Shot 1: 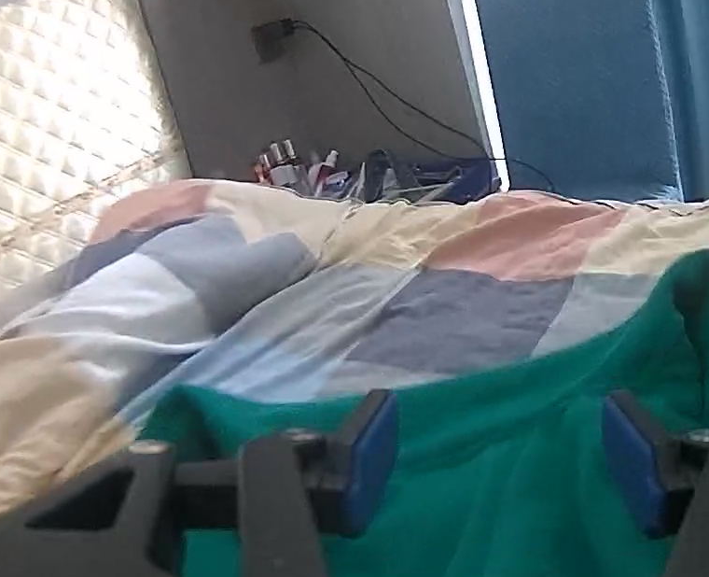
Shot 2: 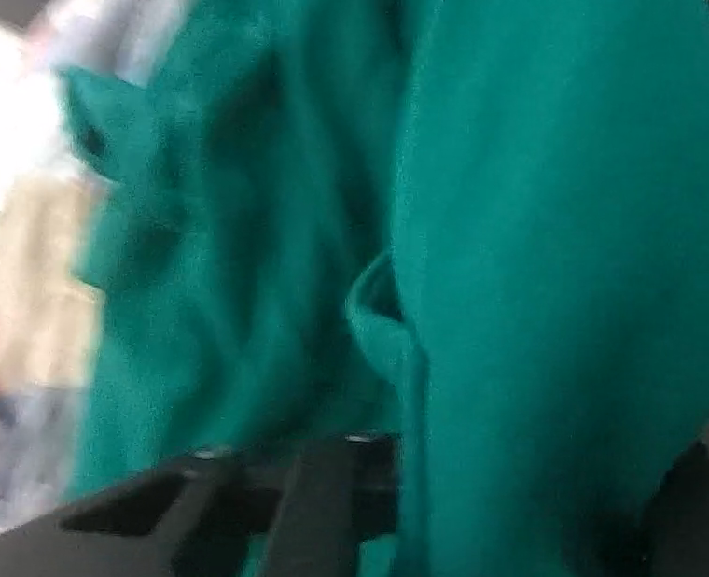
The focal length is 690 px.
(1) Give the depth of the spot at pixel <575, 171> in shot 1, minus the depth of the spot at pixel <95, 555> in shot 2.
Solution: 1.263 m.
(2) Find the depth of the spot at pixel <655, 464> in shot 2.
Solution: 0.083 m.
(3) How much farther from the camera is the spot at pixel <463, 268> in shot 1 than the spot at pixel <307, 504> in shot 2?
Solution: 0.648 m.
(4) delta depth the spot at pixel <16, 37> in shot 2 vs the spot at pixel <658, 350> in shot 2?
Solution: 1.207 m.
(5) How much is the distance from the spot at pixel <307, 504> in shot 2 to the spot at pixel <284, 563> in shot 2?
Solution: 0.013 m.
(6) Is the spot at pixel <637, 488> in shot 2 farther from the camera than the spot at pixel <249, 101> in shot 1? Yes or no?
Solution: No.
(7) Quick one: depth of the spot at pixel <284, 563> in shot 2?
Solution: 0.069 m.
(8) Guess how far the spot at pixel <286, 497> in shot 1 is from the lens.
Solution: 0.082 m.
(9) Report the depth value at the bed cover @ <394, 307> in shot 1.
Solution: 0.706 m.
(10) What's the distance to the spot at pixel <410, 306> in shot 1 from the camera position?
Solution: 0.695 m.
